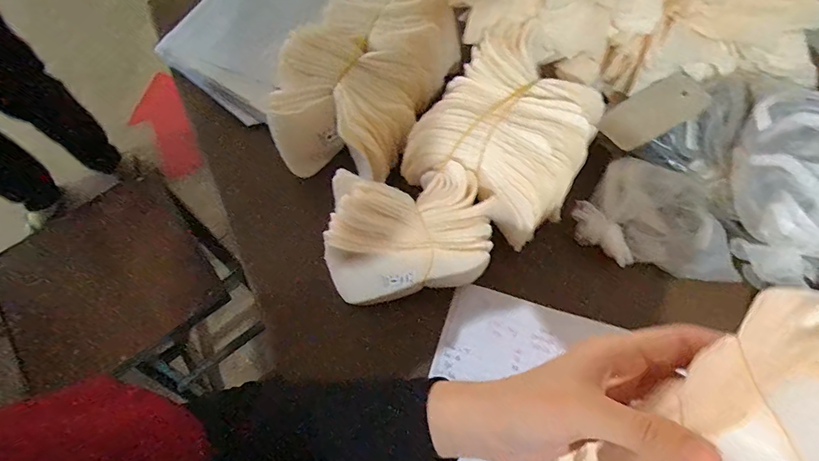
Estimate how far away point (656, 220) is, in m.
0.397
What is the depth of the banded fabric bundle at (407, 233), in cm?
38.7
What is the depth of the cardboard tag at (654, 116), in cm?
44.1
